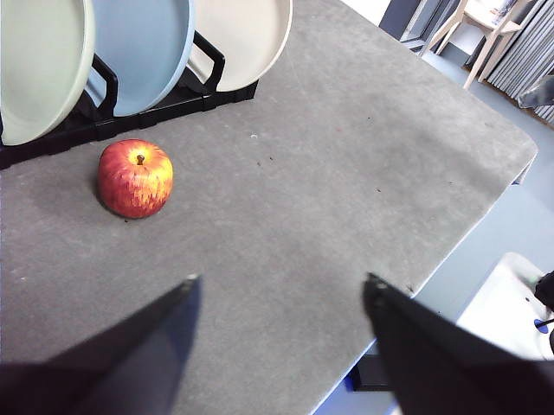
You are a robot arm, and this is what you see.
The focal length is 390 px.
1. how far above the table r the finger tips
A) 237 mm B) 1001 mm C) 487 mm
A
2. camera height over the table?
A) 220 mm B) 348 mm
B
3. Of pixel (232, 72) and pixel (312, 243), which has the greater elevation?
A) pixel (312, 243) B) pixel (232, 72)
B
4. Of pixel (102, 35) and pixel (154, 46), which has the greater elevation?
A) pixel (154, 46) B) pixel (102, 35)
A
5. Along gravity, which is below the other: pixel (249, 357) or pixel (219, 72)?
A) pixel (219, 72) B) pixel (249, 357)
B
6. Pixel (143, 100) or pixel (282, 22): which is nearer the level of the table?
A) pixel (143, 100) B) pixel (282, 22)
A
